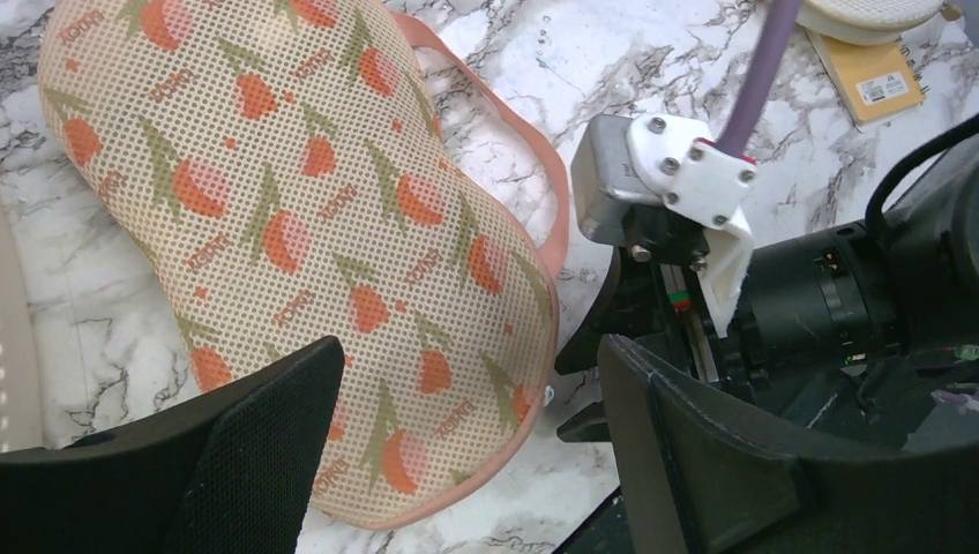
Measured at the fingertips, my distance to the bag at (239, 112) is 7in.
